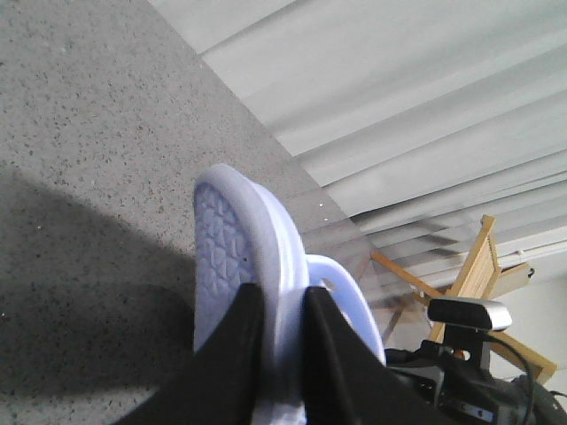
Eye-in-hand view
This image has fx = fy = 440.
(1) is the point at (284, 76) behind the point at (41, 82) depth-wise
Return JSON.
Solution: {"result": true}
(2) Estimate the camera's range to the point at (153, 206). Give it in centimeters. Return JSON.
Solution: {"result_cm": 33}
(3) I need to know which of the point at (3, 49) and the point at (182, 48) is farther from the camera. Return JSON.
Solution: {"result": "point at (182, 48)"}
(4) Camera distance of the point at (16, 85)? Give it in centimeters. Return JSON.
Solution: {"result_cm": 25}
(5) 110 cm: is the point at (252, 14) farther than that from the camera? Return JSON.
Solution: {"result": false}
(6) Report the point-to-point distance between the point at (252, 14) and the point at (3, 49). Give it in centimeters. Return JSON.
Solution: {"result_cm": 26}
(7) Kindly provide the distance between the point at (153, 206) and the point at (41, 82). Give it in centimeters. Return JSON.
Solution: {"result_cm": 11}
